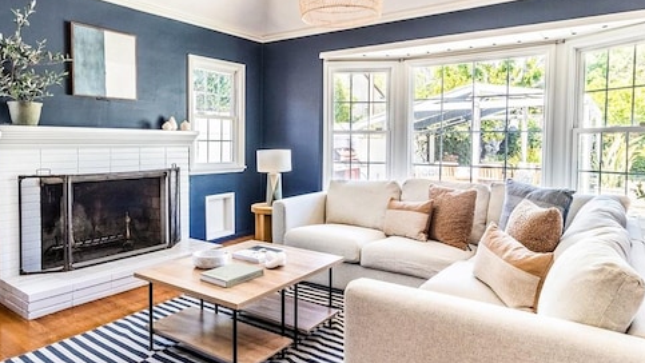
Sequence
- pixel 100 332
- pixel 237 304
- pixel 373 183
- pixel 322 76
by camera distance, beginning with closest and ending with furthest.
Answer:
pixel 237 304, pixel 100 332, pixel 373 183, pixel 322 76

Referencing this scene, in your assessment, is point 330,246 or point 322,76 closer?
point 330,246

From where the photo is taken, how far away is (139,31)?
14.1 feet

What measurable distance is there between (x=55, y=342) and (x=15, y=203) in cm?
126

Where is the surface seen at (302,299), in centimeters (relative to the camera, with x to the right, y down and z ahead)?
(-15, 87, 334)

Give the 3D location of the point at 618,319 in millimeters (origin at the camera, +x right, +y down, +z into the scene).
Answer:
(849, 397, 1323)

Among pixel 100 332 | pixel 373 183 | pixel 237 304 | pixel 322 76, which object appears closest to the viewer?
pixel 237 304

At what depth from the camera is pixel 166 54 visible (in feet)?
14.9

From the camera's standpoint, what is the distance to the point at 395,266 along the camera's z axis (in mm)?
3277

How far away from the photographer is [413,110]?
4821 millimetres

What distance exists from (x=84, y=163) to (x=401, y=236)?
2.66m

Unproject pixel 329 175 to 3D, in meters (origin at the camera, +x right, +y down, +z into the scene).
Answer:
(0.07, -0.07, 5.25)

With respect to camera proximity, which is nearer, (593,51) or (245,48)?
(593,51)

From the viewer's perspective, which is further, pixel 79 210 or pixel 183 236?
pixel 183 236

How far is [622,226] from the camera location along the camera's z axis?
2333 millimetres

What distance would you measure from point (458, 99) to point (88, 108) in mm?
3407

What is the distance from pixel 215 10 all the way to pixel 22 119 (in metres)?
2.29

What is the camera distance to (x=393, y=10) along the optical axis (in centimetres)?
455

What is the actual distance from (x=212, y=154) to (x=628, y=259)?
4223 millimetres

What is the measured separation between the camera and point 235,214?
540 cm

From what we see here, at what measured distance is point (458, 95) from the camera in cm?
456

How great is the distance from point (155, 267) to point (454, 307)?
1.90 meters

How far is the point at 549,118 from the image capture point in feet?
13.4
